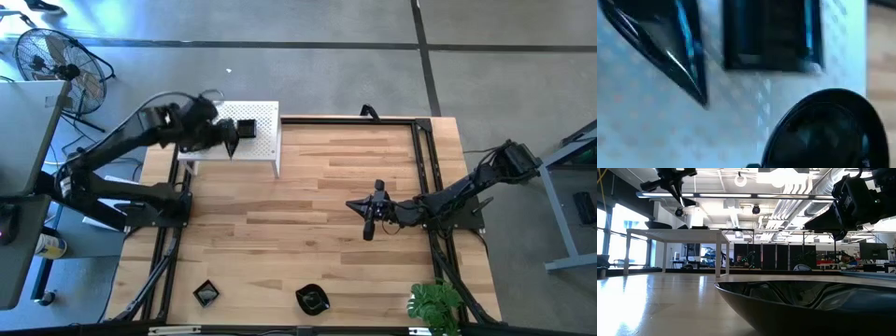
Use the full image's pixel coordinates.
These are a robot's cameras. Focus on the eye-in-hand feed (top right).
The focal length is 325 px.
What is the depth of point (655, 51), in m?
0.182
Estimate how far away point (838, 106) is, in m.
0.132
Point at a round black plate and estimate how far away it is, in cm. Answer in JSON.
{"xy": [829, 159], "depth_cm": 13.1}
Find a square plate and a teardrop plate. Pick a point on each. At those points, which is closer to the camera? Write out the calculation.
Square plate: pixel (771, 17), depth ≈ 21.3 cm
Teardrop plate: pixel (654, 12), depth ≈ 18.0 cm
Compare the depths: 18.0 < 21.3
Closer: teardrop plate
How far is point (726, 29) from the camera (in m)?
0.207
